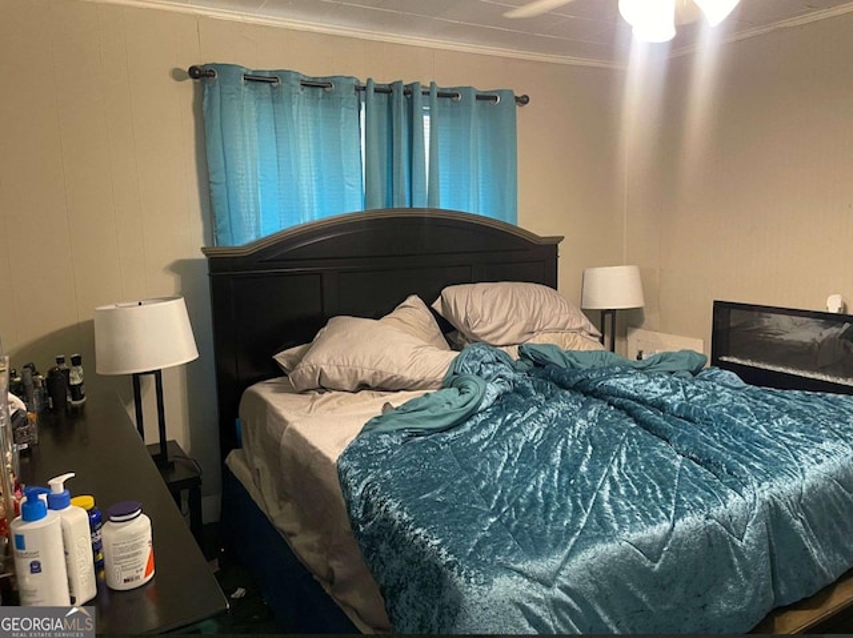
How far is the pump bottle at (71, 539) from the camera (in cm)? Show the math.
Edge pixels: (60, 475), (89, 601)
Physical size ≈ 19.2 cm
Apparent size = sqrt((89 - 60)^2 + (601 - 475)^2) = 129 px
Focal length ≈ 650 px
Distance = focal length * physical size / apparent size = 650 * 19.2 / 129 = 96.7 cm
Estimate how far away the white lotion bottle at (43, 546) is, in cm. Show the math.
Edge pixels: (30, 488), (45, 606)
Physical size ≈ 16.9 cm
Apparent size = sqrt((45 - 30)^2 + (606 - 488)^2) = 119 px
Distance = focal length * physical size / apparent size = 650 * 16.9 / 119 = 92.3 cm
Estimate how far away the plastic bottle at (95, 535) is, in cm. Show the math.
Edge pixels: (73, 496), (101, 576)
Physical size ≈ 13.5 cm
Apparent size = sqrt((101 - 73)^2 + (576 - 496)^2) = 85 px
Distance = focal length * physical size / apparent size = 650 * 13.5 / 85 = 103.2 cm
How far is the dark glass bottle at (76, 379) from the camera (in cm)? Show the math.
Edge pixels: (75, 354), (77, 404)
Physical size ≈ 16.9 cm
Apparent size = sqrt((77 - 75)^2 + (404 - 354)^2) = 50 px
Distance = focal length * physical size / apparent size = 650 * 16.9 / 50 = 219.7 cm
